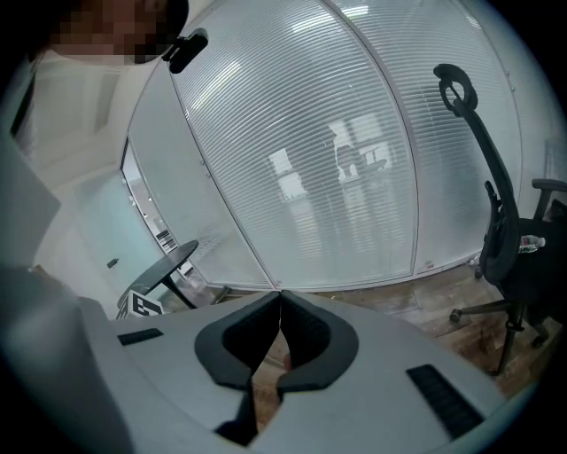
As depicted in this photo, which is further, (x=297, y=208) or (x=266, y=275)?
(x=266, y=275)

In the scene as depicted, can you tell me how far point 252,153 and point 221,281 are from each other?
1.43 m

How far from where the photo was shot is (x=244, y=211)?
86.7 cm

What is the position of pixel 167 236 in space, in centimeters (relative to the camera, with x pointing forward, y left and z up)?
(216.1, 228.7, -22.8)

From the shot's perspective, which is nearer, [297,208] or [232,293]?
[297,208]

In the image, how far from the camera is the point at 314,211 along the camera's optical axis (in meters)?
0.72

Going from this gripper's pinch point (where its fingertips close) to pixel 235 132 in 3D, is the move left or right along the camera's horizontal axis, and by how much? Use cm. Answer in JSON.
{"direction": "left", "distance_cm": 26.5}

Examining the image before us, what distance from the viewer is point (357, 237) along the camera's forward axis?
70.6 centimetres

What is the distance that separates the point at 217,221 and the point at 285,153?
0.71 metres

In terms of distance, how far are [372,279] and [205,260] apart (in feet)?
5.21

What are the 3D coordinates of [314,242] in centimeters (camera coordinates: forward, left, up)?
(81.0, -19.4, -11.0)

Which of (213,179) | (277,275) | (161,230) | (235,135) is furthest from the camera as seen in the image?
(161,230)

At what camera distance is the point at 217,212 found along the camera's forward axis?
0.94 metres

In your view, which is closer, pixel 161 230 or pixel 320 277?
pixel 320 277

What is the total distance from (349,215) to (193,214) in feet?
3.93

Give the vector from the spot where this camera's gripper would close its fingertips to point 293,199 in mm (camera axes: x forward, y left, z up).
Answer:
(624, -63, 190)

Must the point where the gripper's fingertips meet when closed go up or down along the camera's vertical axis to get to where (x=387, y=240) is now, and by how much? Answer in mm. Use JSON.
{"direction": "down", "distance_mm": 38}

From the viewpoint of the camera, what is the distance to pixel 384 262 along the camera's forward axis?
0.72m

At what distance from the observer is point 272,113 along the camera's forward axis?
550mm

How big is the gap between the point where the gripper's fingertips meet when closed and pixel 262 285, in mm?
1215

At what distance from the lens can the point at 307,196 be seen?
69.7 centimetres

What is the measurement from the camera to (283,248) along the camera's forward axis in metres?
0.91

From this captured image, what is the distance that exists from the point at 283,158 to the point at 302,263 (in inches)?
27.19

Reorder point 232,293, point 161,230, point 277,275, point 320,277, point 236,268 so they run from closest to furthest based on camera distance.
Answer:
point 320,277
point 277,275
point 236,268
point 232,293
point 161,230

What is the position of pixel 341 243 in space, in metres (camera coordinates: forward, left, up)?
(0.756, -0.345, -0.111)

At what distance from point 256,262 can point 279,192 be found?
60.0cm

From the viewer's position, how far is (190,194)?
951 millimetres
